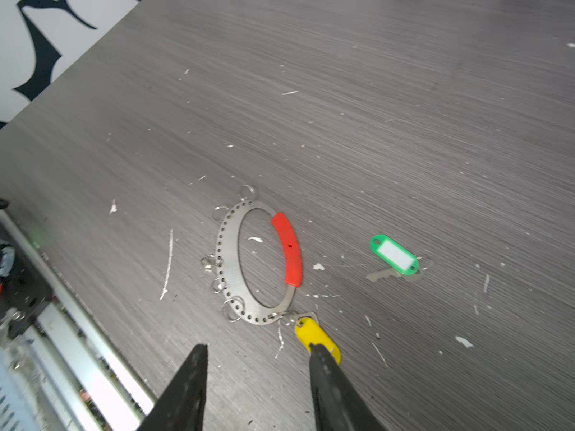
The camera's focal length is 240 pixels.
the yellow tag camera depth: 23.1 cm
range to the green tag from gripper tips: 20.4 cm
